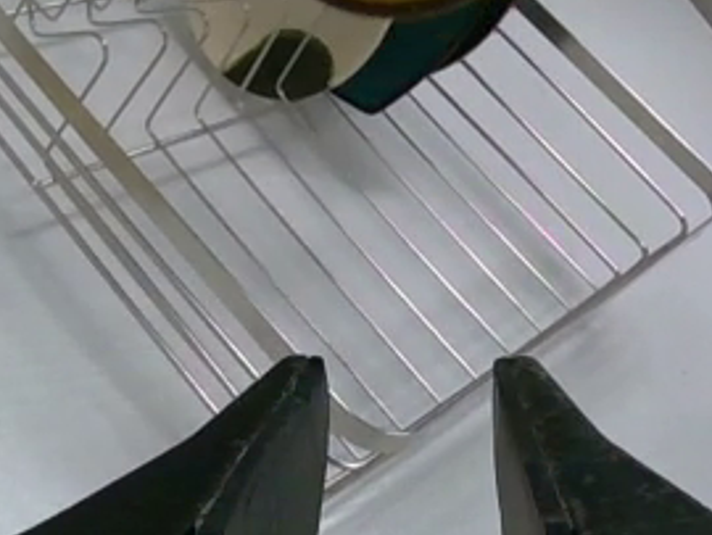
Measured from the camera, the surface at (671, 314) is 66 cm away.
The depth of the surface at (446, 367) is 55 cm.
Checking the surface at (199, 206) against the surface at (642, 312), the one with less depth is the surface at (199, 206).
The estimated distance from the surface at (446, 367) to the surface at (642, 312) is 16 cm.
